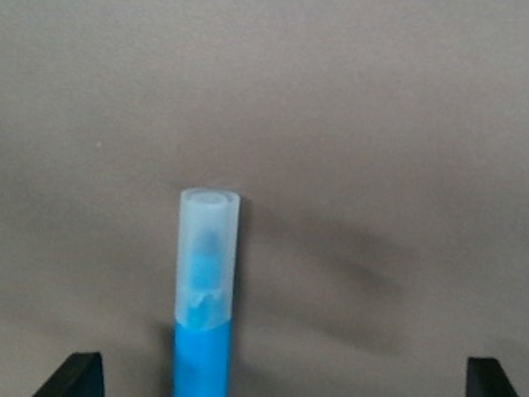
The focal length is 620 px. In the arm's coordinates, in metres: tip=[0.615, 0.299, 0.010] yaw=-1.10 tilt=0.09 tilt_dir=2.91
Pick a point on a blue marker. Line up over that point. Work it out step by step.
Blue marker: pixel (209, 212)
Where the gripper would land: (296, 348)
Offset right in the picture ≈ -0.022 m
Offset up in the picture ≈ 0.041 m
Picture right, in the arm's axes = (cos(yaw), sin(yaw)) = (cos(-1.10), sin(-1.10)) = (0.454, -0.891)
Picture up, in the arm's axes = (-sin(yaw), cos(yaw)) = (0.891, 0.454)
Move = offset right × picture right + offset up × picture up = -0.022 × (0.454, -0.891) + 0.041 × (0.891, 0.454) = (0.027, 0.038) m
New position = tip + move = (0.615, 0.299) + (0.027, 0.038) = (0.642, 0.337) m
Distance to move = √(0.027² + 0.038²) = 0.047 m
Already lined up (within 0.02 m)? 0.047 ≥ 0.02, so no
